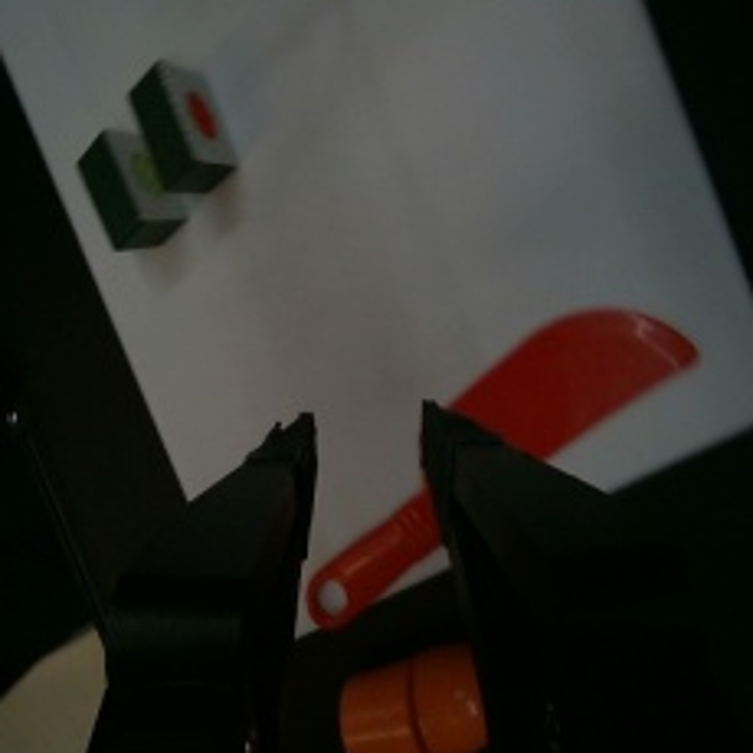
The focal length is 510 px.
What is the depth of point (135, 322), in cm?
28.1
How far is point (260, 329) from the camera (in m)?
0.264
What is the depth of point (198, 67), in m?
0.250
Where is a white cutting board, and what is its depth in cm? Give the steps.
Pixel: (446, 155)
Edge pixels: (102, 289), (666, 76)
Size in pixels = sqrt((666 - 102)**2 + (289 - 76)**2) = 603 px
Real size ~ 28.0 cm
Depth = focal length * real size / size in pixels = 510 * 28.0 / 603 = 23.7 cm
